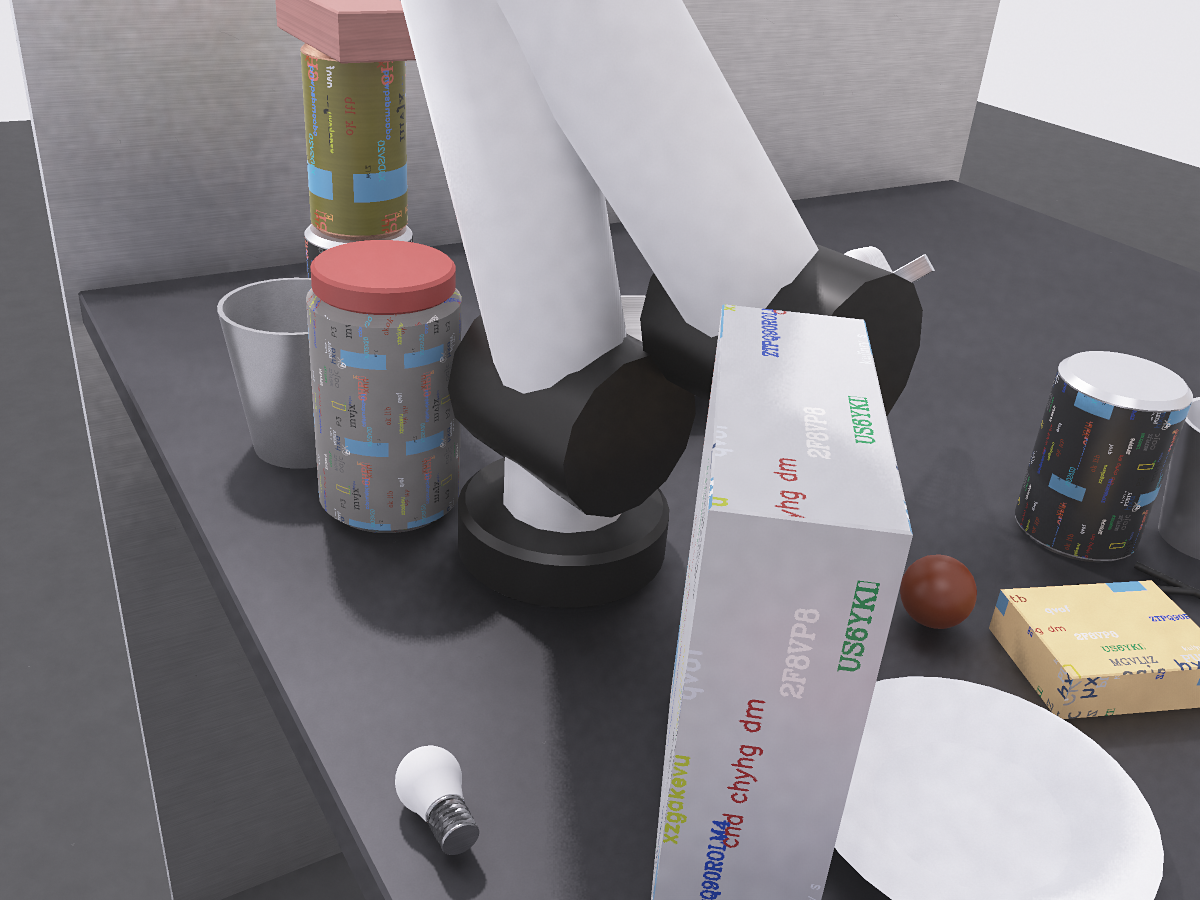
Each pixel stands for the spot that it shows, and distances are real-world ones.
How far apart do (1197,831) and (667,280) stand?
1.112 ft

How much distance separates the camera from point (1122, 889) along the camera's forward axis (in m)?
0.446

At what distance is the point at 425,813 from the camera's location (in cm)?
45.2

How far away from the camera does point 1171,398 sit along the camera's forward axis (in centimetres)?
62.4

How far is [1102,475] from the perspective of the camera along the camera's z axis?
2.106 ft

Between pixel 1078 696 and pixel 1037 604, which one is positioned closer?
pixel 1078 696

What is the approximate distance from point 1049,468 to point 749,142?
31.4 cm

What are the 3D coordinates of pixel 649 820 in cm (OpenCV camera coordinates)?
(2.1, 15.9, 47.7)

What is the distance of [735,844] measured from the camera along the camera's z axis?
1.230ft

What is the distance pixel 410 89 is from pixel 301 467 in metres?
0.438

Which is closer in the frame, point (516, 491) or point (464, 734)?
point (464, 734)

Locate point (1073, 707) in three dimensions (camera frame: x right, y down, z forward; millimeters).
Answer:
(232, 126, 546)

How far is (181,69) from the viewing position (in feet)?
2.899

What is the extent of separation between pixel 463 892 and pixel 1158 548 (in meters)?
0.488

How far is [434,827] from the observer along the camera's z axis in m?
0.448

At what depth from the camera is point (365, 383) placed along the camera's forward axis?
594 millimetres
